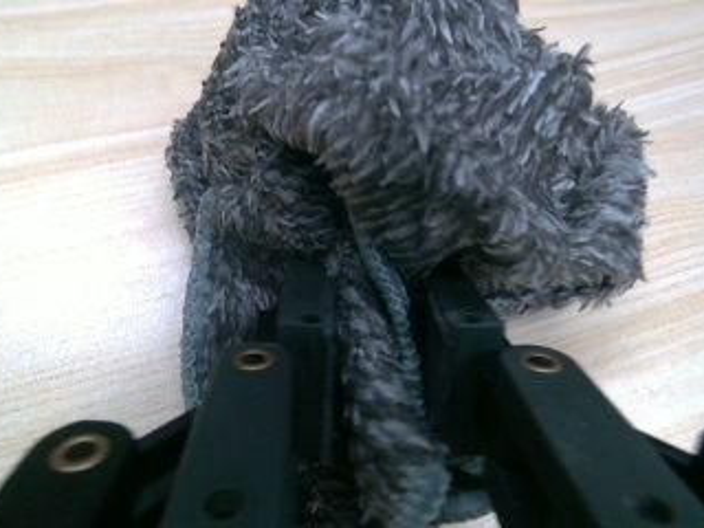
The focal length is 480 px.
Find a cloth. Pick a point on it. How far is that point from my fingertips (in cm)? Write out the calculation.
Where the fingertips would meet: at (368, 295), depth ≈ 11.4 cm
Cloth: at (397, 139), depth ≈ 7.7 cm
Forward = object depth - fingertip depth = 7.7 - 11.4 = -3.7 cm
Right of the fingertips ≈ 0.2 cm
Down from the fingertips ≈ -2.8 cm
Total distance = sqrt(forward^2 + right^2 + down^2) = sqrt((-3.7)^2 + 0.2^2 + (-2.8)^2) = 4.6 cm
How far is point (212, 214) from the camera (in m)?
0.10
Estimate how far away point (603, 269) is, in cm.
8.9
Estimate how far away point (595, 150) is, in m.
0.10
